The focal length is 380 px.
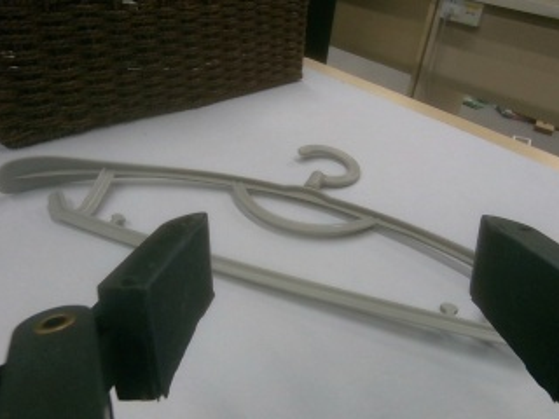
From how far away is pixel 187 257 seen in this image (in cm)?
8.4

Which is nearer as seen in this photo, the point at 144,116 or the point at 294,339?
the point at 294,339

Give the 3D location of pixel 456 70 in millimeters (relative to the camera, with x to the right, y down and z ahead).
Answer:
(764, -599, 1579)

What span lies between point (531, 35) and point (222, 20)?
1397 mm

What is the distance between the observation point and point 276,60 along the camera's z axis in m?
0.508

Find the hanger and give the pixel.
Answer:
(287, 205)

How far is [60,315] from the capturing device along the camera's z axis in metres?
0.066

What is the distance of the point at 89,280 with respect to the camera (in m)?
0.240

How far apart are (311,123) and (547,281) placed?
1.275 feet

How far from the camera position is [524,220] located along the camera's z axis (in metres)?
0.313

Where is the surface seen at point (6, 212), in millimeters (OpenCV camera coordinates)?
(-197, 2, 288)

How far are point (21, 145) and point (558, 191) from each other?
0.512 meters

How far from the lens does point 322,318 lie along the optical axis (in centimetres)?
22.3

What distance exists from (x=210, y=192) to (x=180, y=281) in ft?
0.806

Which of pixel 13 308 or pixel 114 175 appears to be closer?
pixel 13 308

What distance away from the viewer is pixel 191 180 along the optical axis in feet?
1.089

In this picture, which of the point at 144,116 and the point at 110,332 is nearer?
the point at 110,332

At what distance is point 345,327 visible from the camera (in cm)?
21.9
